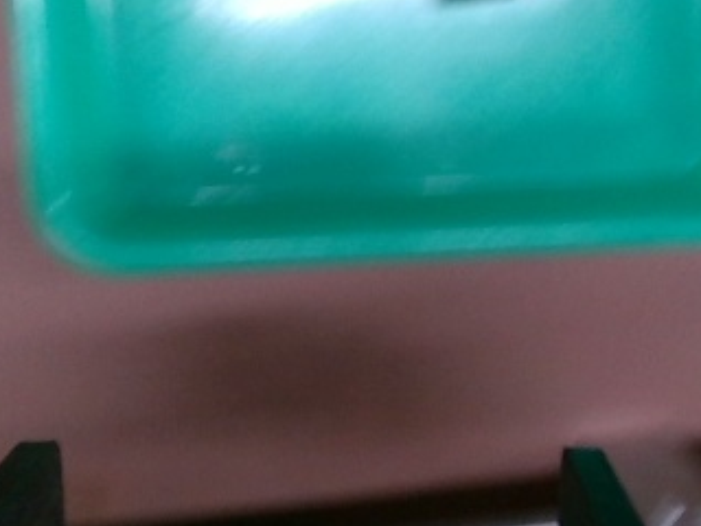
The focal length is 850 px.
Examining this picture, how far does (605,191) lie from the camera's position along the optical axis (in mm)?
294

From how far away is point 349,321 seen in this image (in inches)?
12.20

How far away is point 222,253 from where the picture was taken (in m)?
0.283

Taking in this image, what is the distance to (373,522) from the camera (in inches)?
12.89

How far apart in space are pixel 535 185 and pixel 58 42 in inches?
6.63

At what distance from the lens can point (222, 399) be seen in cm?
31.6

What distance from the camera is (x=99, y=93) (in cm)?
28.7

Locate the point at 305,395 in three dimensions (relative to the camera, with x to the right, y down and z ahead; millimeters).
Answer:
(-16, 47, 316)

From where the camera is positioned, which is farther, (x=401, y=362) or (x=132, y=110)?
(x=401, y=362)

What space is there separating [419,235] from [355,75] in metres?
0.060

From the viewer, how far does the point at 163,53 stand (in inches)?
11.32

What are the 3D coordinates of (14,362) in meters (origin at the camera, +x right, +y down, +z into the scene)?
(-0.120, 0.035, 0.312)

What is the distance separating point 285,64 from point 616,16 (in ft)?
0.384

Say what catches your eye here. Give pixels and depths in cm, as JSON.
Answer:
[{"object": "green tray", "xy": [217, 112], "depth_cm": 29.2}]

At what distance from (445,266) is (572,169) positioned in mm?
57

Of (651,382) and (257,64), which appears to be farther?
(651,382)

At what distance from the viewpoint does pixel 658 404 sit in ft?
1.043

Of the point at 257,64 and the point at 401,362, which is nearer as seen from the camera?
the point at 257,64
